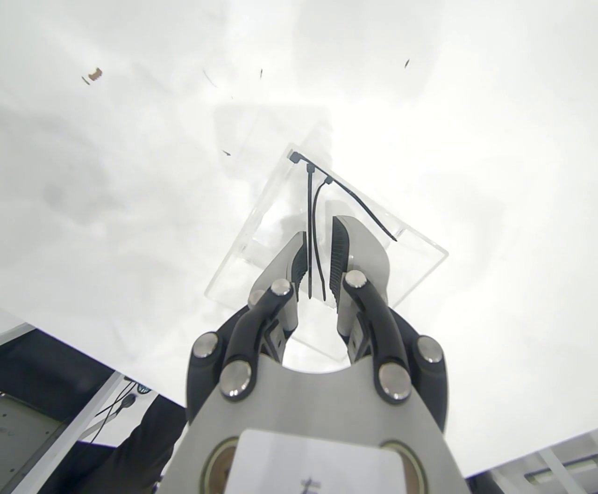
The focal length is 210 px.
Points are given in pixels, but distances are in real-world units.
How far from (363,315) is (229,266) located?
11.9cm

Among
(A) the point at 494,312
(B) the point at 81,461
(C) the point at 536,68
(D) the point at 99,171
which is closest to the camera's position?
(C) the point at 536,68

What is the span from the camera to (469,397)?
20.8 cm

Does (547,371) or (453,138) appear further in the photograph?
(547,371)

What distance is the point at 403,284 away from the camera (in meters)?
0.163

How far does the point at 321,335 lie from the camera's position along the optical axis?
0.603ft

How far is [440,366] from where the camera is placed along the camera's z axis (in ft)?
0.212

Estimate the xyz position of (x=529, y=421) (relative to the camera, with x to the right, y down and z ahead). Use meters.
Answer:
(0.224, 0.201, 0.218)

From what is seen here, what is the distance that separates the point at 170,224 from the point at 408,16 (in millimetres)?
186

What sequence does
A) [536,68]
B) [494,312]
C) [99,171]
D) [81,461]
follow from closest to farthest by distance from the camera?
[536,68] < [99,171] < [494,312] < [81,461]

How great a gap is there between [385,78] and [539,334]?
23.8 centimetres

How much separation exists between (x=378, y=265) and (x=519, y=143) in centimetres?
11.8

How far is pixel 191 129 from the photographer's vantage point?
12.4cm

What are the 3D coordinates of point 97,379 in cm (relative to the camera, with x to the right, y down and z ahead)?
(-50.0, 33.7, 47.3)

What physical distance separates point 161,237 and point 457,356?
0.266 m

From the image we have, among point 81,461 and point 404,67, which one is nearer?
point 404,67

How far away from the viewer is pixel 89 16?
10.5 cm

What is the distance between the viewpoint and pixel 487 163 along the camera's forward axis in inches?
5.08

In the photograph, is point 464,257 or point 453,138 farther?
point 464,257

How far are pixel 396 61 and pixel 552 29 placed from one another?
0.080 meters

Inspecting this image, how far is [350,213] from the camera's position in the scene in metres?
0.143

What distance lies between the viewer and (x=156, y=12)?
10.5cm

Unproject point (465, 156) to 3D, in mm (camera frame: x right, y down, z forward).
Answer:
(91, -46, 128)
